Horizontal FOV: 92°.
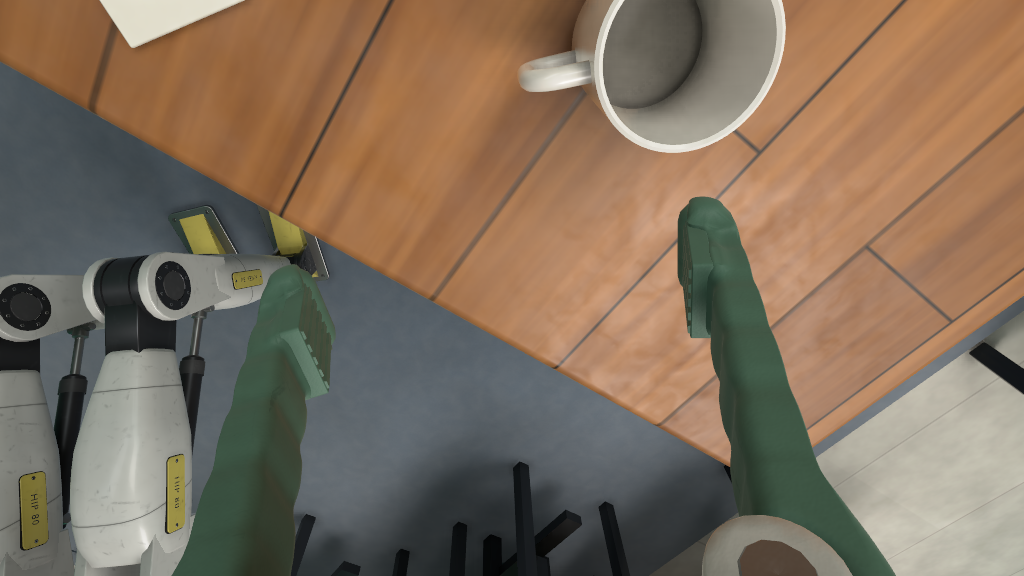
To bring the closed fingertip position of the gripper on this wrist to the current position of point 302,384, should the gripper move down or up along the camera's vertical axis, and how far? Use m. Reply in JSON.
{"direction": "down", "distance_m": 0.035}

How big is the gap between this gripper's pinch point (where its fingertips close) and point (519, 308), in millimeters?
239

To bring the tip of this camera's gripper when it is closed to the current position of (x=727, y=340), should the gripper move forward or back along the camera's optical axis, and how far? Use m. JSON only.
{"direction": "back", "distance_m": 0.067}

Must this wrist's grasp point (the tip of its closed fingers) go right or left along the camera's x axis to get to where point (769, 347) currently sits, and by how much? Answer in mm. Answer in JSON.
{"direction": "right", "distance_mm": 59}

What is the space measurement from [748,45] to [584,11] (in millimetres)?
93

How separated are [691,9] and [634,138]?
4.64 inches

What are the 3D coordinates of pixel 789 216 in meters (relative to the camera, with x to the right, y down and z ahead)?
(0.214, -0.055, 0.381)

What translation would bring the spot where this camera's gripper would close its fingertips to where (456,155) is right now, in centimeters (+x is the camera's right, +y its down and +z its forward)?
(-3.4, -8.7, 17.2)

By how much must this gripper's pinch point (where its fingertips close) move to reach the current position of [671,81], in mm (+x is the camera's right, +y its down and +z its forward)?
(109, -129, 146)

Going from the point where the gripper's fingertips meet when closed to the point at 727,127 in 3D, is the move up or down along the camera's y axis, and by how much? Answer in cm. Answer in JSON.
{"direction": "up", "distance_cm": 7.6}

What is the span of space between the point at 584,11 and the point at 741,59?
0.09 meters

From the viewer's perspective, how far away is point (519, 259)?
391mm

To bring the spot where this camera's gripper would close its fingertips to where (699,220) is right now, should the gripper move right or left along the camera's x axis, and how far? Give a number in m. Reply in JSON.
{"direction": "right", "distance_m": 0.063}

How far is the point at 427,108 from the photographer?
33.2 centimetres

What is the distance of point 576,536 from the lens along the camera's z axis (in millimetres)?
1771

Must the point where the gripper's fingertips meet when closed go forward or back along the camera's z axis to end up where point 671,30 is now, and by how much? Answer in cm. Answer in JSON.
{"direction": "forward", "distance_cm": 13.1}

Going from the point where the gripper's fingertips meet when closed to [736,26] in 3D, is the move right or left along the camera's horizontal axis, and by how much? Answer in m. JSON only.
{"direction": "right", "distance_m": 0.126}

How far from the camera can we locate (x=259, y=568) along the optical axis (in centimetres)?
8.6

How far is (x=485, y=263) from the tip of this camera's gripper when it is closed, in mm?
216

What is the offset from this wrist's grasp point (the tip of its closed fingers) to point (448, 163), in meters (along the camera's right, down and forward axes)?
(-0.040, -0.082, 0.174)
